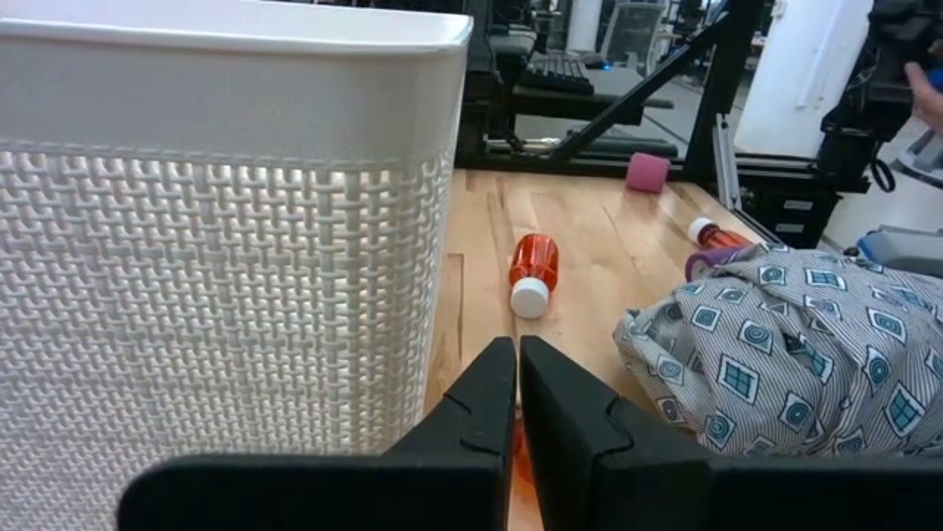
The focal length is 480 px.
Input: Suppose the arm on whichever side of the frame is closer handles the white basket located at <227, 127>. Is that the right-side arm?
Output: no
Input: If the gripper is at the image centre, which way, left or right, must it move in the image to get away from the grey cloth located at <784, 359>?
Output: left
Input: Judged from the camera's view, is the sentence 'the red bottle located at <535, 264> is not on the gripper's left' false or true?
Output: true
